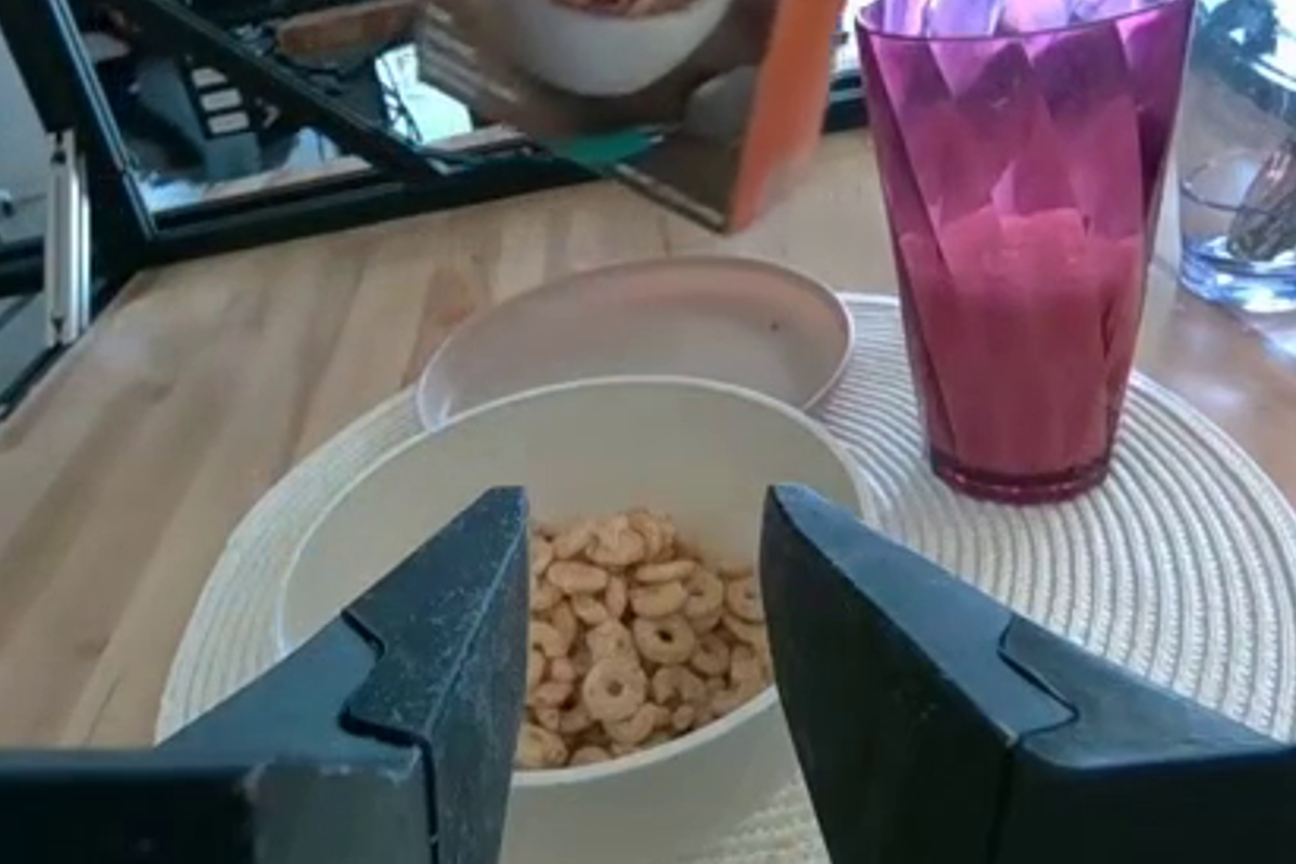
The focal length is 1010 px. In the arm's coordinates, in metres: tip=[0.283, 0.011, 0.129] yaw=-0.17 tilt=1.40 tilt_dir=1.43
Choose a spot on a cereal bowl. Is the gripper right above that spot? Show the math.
Cereal bowl: at (610, 632)
Going straight down, the gripper lands: below the picture
Gap right in the picture ≈ -0.028 m
Gap up in the picture ≈ 0.094 m
Picture right, in the arm's axes = (cos(yaw), sin(yaw)) = (cos(-0.17), sin(-0.17)) = (0.986, -0.169)
Picture up, in the arm's axes = (-sin(yaw), cos(yaw)) = (0.169, 0.986)
Move = gap right × picture right + gap up × picture up = -0.028 × (0.986, -0.169) + 0.094 × (0.169, 0.986) = (-0.012, 0.097) m
New position = tip + move = (0.283, 0.011) + (-0.012, 0.097) = (0.271, 0.108) m
Length of the move = √((-0.012)² + 0.097²) = 0.098 m
Lined up (within 0.02 m)? 0.098 ≥ 0.02, so no
